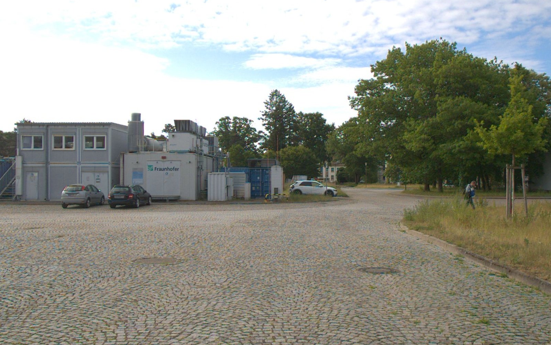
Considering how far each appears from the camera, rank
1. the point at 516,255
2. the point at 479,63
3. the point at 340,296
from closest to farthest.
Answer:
the point at 340,296, the point at 516,255, the point at 479,63

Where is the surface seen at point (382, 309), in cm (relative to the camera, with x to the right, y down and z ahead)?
(130, 159, 676)

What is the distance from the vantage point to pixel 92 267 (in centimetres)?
975

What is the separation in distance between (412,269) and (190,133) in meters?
34.2

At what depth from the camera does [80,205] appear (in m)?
36.1

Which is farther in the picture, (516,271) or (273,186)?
(273,186)

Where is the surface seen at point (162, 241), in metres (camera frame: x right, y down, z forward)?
(-2.90, 1.68, 14.27)

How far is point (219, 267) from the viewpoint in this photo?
1020cm

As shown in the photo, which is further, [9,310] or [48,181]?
[48,181]

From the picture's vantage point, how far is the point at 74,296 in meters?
7.40

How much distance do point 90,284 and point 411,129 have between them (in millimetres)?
51742

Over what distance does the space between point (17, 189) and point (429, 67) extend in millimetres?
41982

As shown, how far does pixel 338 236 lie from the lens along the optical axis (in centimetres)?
1647

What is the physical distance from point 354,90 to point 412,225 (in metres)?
51.4

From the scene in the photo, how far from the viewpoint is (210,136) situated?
172ft

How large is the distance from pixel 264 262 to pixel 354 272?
6.33ft

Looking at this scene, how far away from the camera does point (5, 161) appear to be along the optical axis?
157 ft

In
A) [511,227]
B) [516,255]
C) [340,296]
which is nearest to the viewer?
[340,296]

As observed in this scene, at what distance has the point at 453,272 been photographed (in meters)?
9.72

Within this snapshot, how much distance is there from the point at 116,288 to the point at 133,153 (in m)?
37.1

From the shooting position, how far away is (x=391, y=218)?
26405 mm

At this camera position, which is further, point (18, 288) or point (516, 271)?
point (516, 271)

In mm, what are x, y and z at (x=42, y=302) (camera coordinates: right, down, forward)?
(-2992, 1583, 7142)
